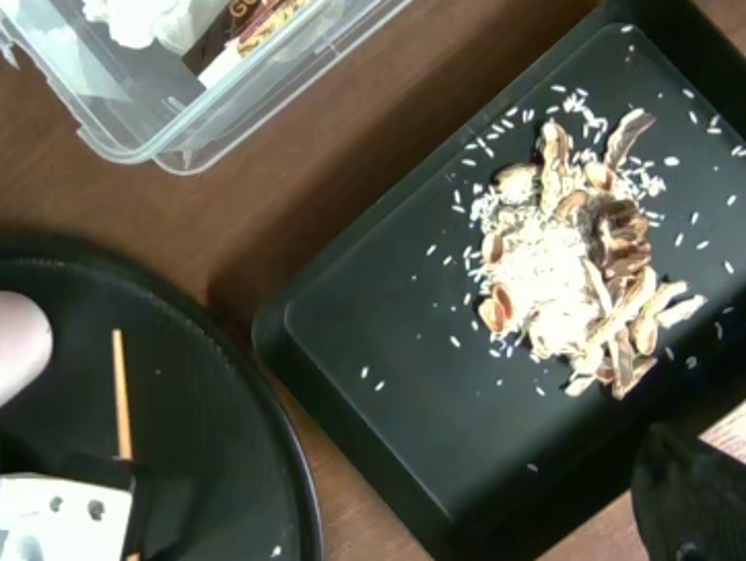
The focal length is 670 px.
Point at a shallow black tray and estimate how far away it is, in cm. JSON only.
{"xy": [493, 458], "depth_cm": 36.8}
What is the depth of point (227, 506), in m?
0.390
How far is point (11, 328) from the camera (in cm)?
36.4
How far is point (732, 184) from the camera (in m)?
0.343
